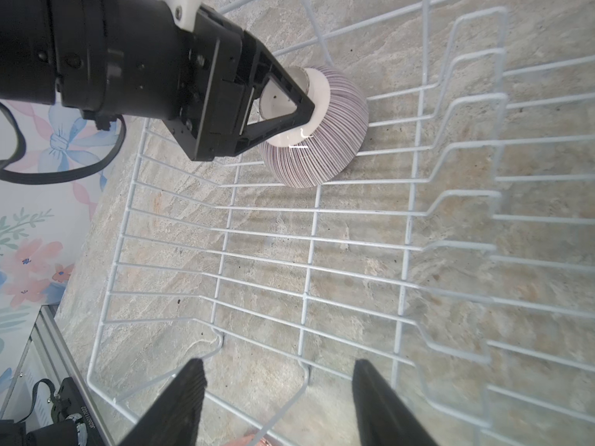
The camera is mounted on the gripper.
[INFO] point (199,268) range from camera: 34.0cm
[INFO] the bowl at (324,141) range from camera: 22.0cm
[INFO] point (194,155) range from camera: 14.5cm
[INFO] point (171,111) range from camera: 14.7cm
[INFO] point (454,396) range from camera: 19.8cm
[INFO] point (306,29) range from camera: 33.4cm
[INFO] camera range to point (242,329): 29.0cm
